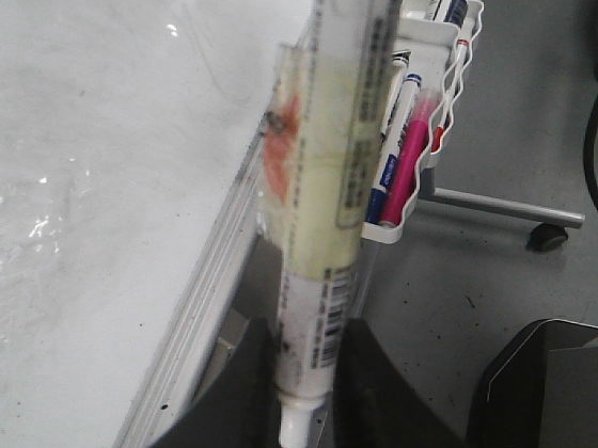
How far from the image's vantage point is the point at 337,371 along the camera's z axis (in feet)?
0.33

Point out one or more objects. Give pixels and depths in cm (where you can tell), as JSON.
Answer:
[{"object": "marker", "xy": [324, 241], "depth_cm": 9.9}, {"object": "white wire basket", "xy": [436, 113]}]

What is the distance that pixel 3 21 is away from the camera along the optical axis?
0.628 ft

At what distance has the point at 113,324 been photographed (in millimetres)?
200

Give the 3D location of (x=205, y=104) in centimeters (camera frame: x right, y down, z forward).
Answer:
(-4.1, -5.3, 23.1)

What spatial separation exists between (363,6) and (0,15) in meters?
0.17

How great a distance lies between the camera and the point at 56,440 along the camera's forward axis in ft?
0.61

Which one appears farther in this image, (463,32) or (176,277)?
(463,32)

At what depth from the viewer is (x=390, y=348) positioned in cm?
105.0

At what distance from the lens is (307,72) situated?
3.50 inches

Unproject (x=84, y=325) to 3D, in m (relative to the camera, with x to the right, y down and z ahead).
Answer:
(-0.077, 0.037, 0.194)

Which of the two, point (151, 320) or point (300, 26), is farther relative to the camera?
point (300, 26)

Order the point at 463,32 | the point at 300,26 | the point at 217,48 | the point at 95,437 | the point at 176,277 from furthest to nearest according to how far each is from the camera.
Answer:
the point at 463,32 > the point at 300,26 > the point at 217,48 > the point at 176,277 > the point at 95,437

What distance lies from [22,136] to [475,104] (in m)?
1.17

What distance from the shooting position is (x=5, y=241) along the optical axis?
7.26 inches

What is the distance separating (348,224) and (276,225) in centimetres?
2.5

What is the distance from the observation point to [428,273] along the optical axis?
109.9 cm

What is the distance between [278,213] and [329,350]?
0.03 metres
